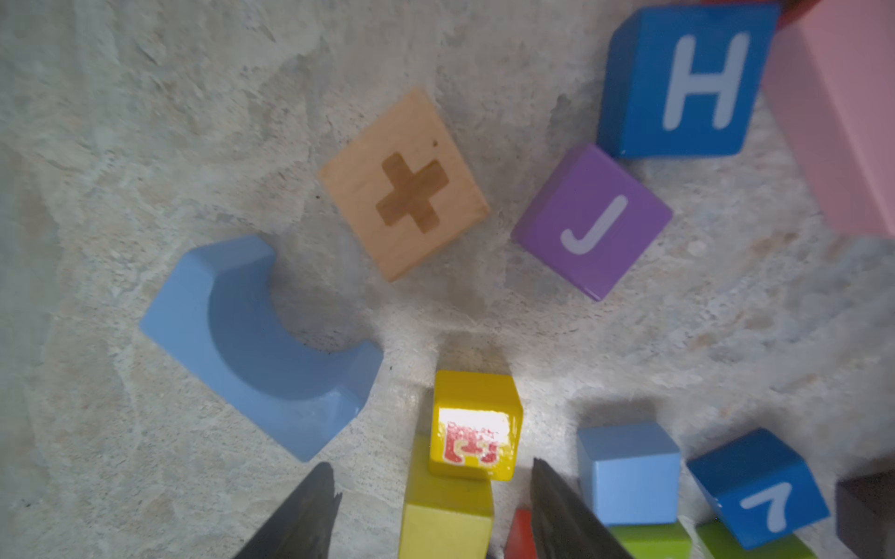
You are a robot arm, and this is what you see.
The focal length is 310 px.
(1) Horizontal direction for moving the yellow block at (x=449, y=505) to the light blue arch block at (x=299, y=389)? (left/right)
Solution: Left
(2) Taking the light blue arch block at (x=299, y=389) as the starting point, is the yellow block at (x=449, y=505) up or down in the frame?
Solution: Down
